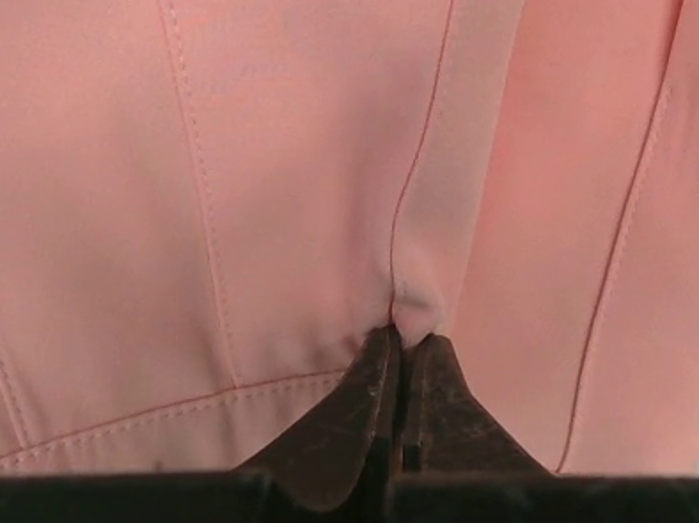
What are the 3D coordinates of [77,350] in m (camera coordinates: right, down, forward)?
(-0.063, 0.021, 0.170)

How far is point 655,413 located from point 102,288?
0.455 ft

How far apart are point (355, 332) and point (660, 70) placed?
0.295 ft

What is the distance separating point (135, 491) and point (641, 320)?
15.1 centimetres

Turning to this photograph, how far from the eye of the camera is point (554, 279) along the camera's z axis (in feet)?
0.53

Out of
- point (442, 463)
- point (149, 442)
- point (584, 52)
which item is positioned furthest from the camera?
point (149, 442)

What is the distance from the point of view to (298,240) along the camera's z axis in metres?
0.16

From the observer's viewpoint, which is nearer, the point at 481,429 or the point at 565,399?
the point at 481,429

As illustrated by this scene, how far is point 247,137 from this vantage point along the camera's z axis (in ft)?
0.50

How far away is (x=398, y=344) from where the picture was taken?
0.14 m

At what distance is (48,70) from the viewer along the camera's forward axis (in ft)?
0.49

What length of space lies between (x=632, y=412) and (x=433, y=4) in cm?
11.1

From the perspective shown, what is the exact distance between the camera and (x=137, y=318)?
0.547ft

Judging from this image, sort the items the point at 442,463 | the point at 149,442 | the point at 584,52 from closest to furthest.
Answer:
the point at 442,463
the point at 584,52
the point at 149,442

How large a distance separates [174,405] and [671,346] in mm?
123

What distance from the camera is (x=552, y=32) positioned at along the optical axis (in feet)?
0.47

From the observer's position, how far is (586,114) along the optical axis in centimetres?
14.9

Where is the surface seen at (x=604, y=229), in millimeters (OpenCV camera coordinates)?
(59, -7, 156)

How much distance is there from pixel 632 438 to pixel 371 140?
102 mm

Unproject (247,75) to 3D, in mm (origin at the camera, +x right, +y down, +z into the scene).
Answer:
(-21, -39, 148)

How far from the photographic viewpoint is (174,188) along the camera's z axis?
0.511ft

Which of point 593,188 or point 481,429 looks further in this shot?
point 593,188
